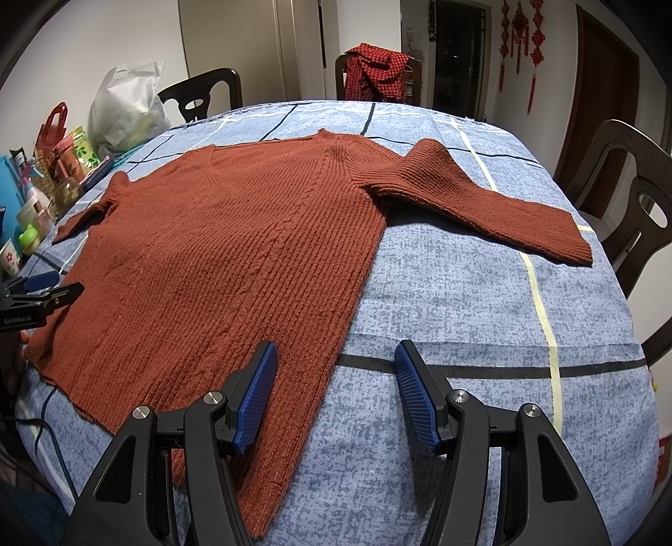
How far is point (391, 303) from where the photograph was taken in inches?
5.54

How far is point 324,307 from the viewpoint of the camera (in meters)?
0.135

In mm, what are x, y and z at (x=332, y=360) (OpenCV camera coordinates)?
(-1, 36, 117)

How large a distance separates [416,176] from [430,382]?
165 mm

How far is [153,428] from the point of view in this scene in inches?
2.19

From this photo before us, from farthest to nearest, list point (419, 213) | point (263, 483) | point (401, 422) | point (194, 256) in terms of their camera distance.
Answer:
1. point (419, 213)
2. point (194, 256)
3. point (401, 422)
4. point (263, 483)

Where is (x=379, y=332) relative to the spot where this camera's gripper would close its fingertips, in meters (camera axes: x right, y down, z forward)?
(0.022, -0.011, 0.000)

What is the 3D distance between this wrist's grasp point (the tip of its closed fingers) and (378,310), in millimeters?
33

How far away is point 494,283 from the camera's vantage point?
146mm

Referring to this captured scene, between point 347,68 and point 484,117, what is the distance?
107.44 inches

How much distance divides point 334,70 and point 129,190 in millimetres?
1461

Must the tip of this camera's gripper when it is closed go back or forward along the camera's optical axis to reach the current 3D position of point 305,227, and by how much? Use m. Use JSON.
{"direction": "forward", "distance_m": 0.046}

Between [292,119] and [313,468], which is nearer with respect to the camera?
[313,468]

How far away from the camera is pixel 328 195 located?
0.201 meters

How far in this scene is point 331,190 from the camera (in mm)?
207

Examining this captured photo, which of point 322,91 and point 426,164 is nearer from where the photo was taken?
point 426,164

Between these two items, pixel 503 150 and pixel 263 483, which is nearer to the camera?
pixel 263 483

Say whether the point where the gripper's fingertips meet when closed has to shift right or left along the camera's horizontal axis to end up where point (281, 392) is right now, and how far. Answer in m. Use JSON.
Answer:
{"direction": "left", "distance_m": 0.025}

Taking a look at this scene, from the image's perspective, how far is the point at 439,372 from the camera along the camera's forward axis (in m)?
0.090

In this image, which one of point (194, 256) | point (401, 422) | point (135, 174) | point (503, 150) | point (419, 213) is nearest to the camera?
point (401, 422)

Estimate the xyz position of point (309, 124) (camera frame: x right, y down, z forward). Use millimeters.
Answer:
(-42, -269, 382)

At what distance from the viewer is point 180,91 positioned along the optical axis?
63.8 cm

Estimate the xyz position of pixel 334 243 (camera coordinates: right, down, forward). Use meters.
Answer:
(0.001, -0.025, 0.165)

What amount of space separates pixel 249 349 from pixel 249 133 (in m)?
0.415

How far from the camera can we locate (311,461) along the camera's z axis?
0.089 metres

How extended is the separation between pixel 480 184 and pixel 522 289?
0.146 metres

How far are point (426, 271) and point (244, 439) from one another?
0.134m
